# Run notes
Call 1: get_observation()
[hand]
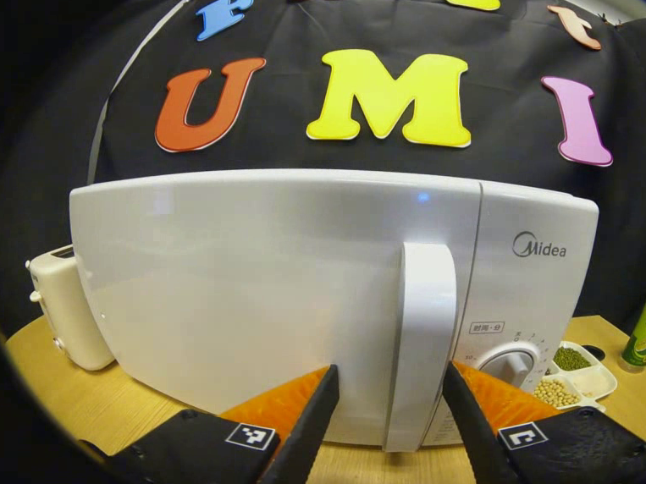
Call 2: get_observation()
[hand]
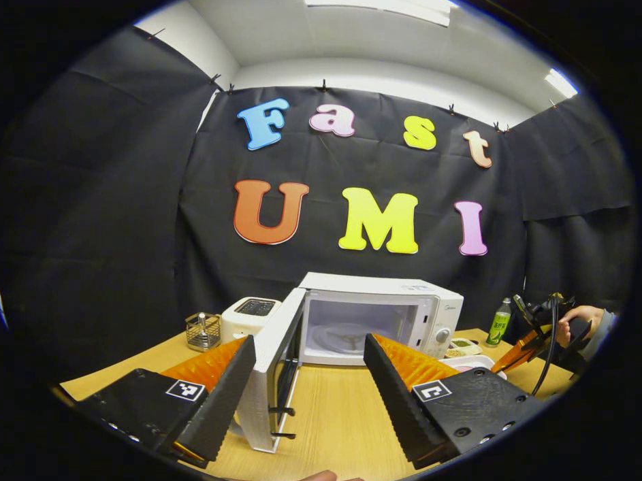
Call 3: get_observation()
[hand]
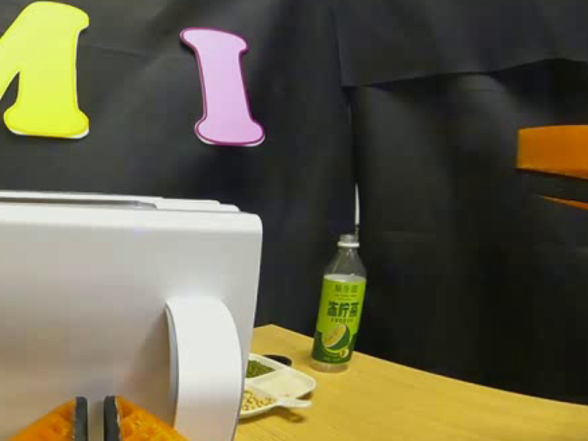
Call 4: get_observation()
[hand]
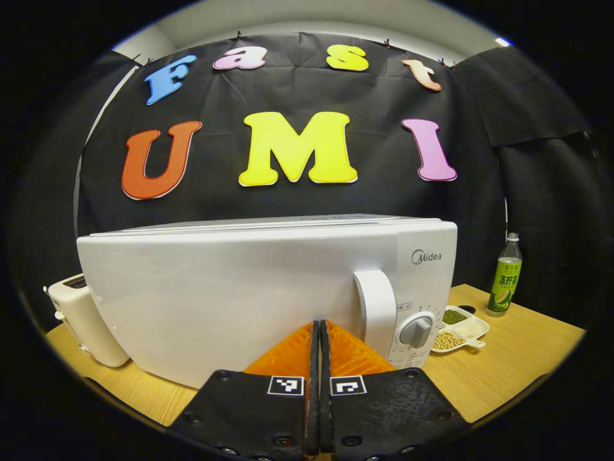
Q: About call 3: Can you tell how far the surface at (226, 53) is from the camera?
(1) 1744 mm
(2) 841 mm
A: (2) 841 mm
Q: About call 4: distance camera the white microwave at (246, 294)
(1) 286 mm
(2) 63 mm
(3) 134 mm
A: (3) 134 mm
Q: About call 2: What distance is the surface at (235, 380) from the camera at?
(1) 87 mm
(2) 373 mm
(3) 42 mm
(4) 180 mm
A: (1) 87 mm
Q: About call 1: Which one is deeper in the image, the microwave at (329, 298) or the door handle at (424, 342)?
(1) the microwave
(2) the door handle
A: (1) the microwave
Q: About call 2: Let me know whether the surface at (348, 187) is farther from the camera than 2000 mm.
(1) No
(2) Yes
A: (1) No
